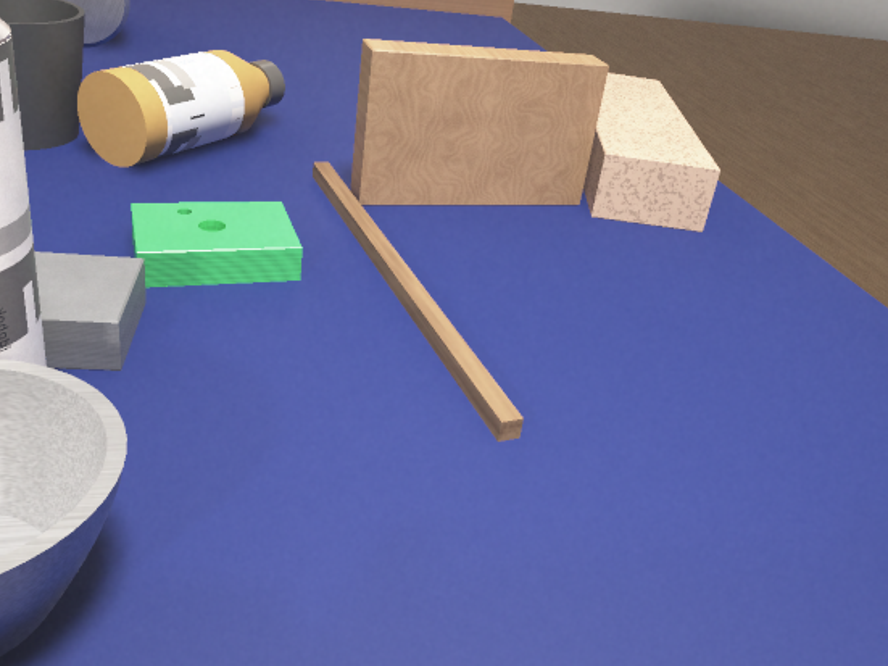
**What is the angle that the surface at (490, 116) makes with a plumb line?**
~0 deg

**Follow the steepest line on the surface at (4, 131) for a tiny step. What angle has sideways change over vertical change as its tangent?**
~0 deg

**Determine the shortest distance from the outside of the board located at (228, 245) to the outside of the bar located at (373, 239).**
~1.4 inches

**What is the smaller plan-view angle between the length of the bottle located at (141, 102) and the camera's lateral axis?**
~59 deg

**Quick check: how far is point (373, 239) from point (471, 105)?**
~4.1 inches

